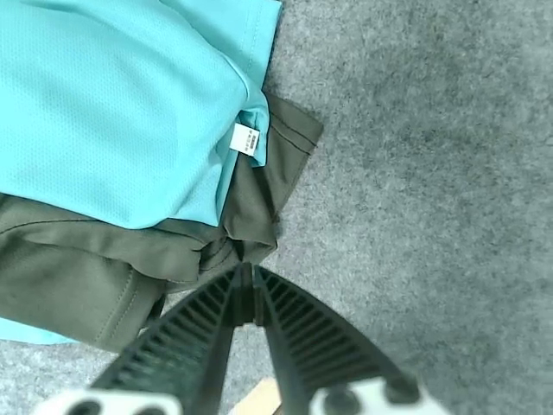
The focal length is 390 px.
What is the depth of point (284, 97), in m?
0.212
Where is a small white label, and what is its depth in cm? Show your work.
Pixel: (248, 141)
Edge pixels: (240, 153), (248, 127)
Size in pixels = √((248 - 240)² + (153 - 127)²) = 27 px
Actual size ≈ 1.3 cm
Distance = focal length × actual size / size in pixels = 390 × 1.3 / 27 = 18.8 cm
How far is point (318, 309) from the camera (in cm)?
10.5
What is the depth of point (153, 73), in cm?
17.8
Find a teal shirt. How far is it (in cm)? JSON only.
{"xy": [113, 113], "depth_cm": 16.9}
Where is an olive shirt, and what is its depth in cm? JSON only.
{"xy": [60, 286], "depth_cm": 18.5}
